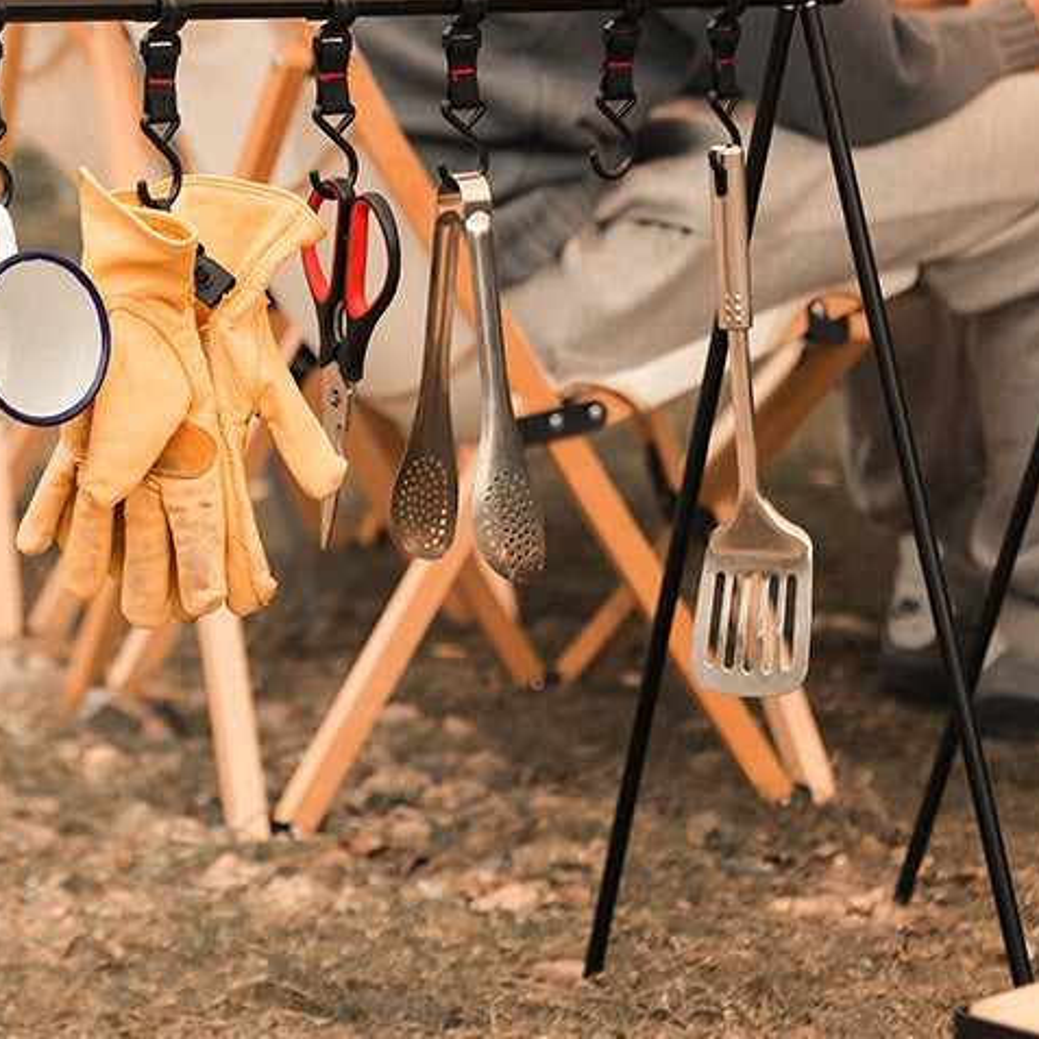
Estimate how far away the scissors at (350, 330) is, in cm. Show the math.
Opposite edges: (341, 178), (341, 451)
Actual size across the view ≈ 15.5 cm
Size in pixels = 451 − 178 = 273 px
Focal length ≈ 6320 px
Depth = focal length × actual size ÷ size in pixels = 6320 × 15.5 ÷ 273 = 358.8 cm
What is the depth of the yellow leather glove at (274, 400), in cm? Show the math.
Opposite edges: (199, 176), (260, 610)
Actual size across the view ≈ 24.6 cm
Size in pixels = √((260 − 199)² + (610 − 176)²) = 438 px
Depth = focal length × actual size ÷ size in pixels = 6320 × 24.6 ÷ 438 = 355.0 cm
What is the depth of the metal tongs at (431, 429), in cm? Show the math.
Opposite edges: (480, 174), (480, 557)
Actual size across the view ≈ 21.9 cm
Size in pixels = 557 − 174 = 383 px
Depth = focal length × actual size ÷ size in pixels = 6320 × 21.9 ÷ 383 = 361.4 cm
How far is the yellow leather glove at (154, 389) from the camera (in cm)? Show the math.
Opposite edges: (129, 194), (129, 623)
Actual size across the view ≈ 23.8 cm
Size in pixels = 623 − 194 = 429 px
Depth = focal length × actual size ÷ size in pixels = 6320 × 23.8 ÷ 429 = 350.6 cm
